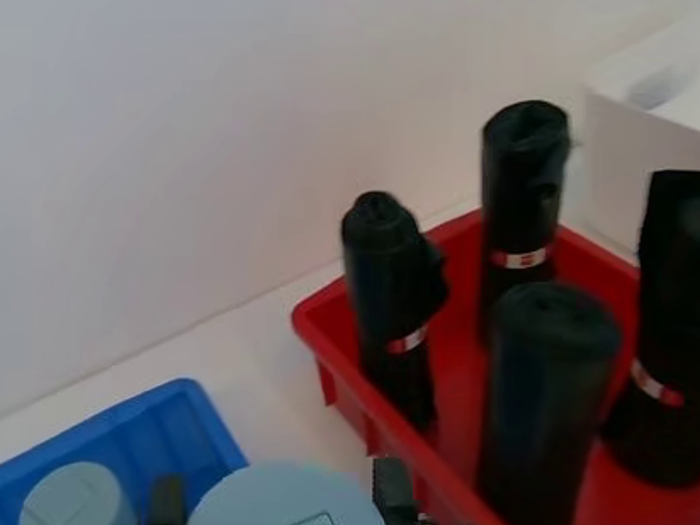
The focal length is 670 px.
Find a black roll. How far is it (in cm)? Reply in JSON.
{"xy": [553, 337], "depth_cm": 22.9}
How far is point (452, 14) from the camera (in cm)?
46.4
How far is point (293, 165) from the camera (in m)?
0.47
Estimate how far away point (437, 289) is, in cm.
32.5
